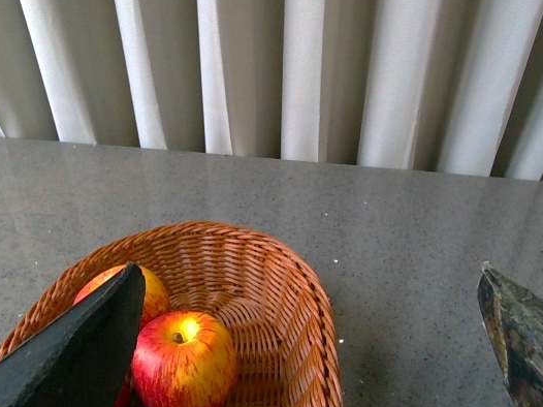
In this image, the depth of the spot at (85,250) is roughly 48.5 cm.
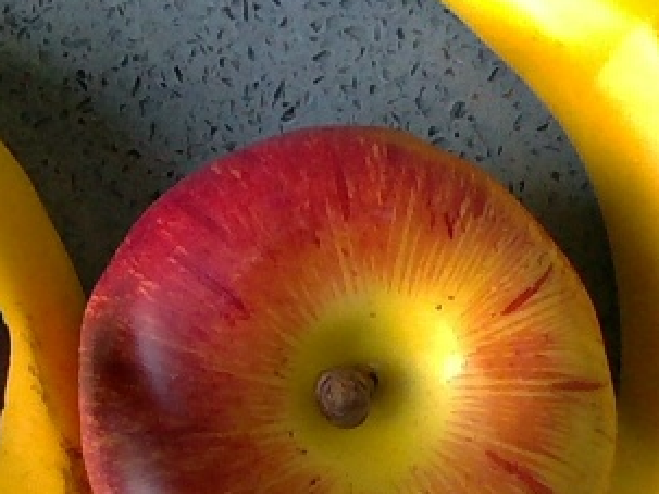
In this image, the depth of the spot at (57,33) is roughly 16.4 cm.
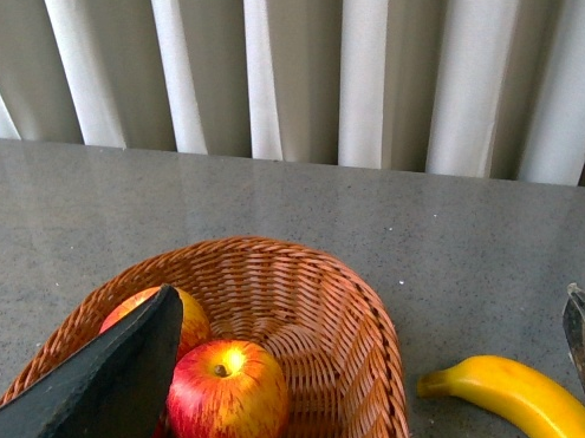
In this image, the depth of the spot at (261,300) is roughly 41.4 cm.
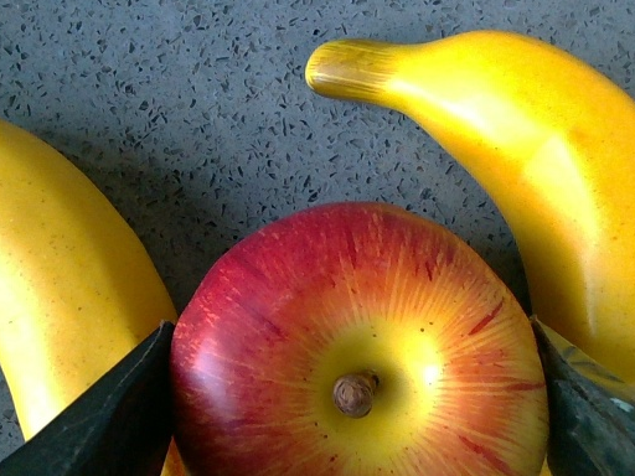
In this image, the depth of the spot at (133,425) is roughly 7.4 cm.
